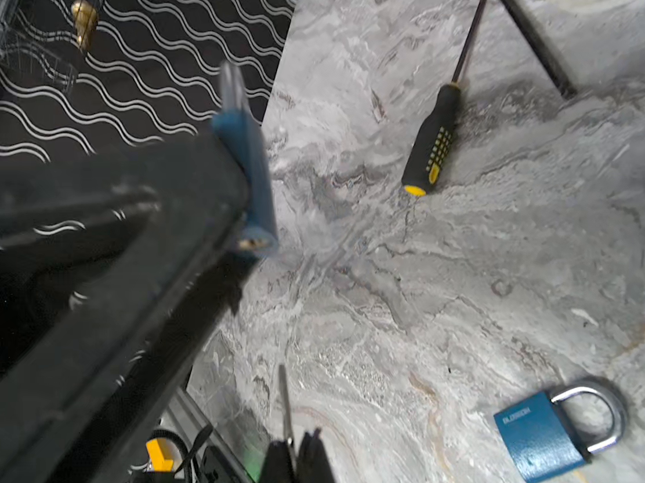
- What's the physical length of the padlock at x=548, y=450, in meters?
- 0.062 meters
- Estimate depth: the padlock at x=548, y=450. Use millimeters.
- 210 millimeters
